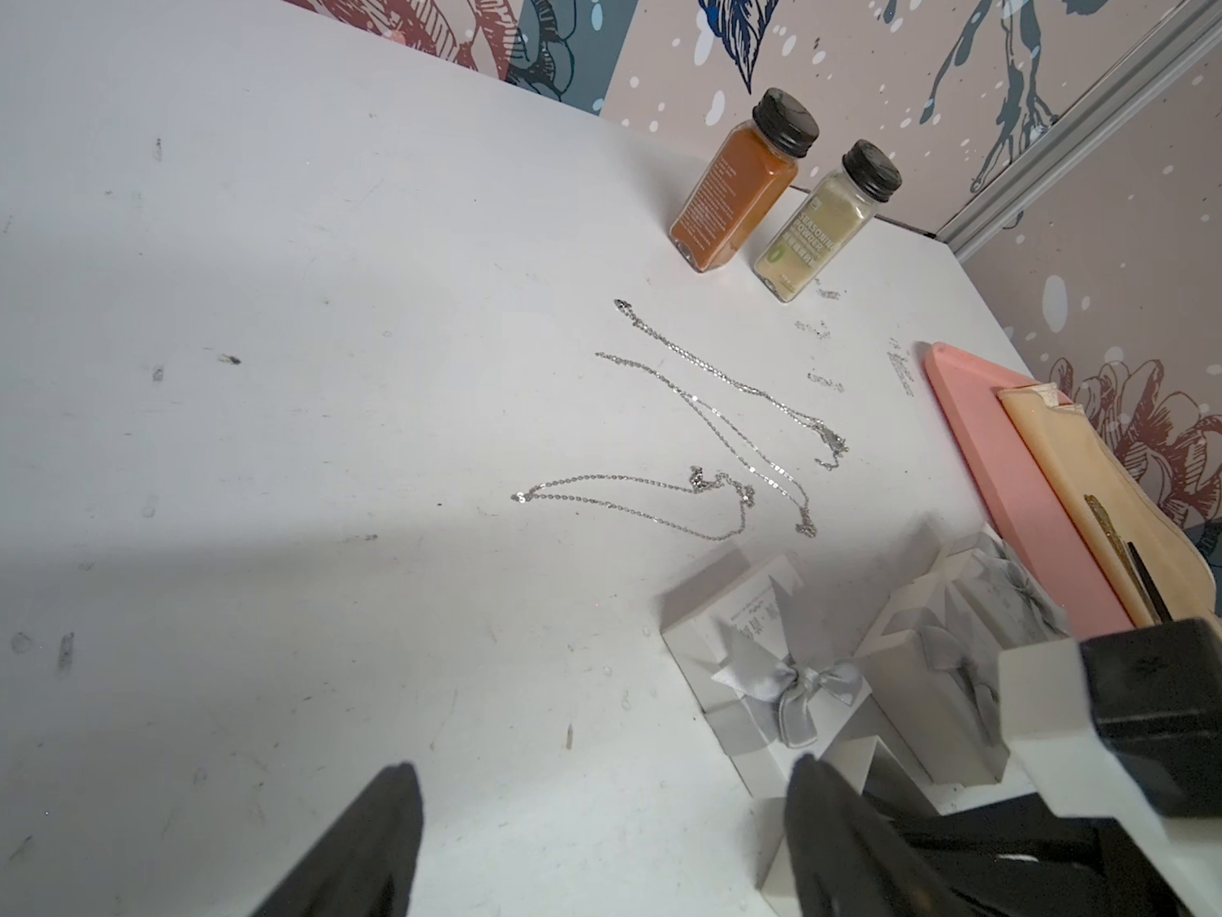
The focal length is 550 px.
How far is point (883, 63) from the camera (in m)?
0.532
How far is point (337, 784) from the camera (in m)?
0.172
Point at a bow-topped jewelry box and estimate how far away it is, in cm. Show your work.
Pixel: (777, 693)
Opposite edges: (707, 720), (828, 643)
Size in pixels = √((828 - 707)² + (720 - 643)²) = 143 px
Actual size ≈ 6.5 cm
Depth = focal length · actual size / size in pixels = 550 · 6.5 / 143 = 25.0 cm
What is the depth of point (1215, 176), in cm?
56.1
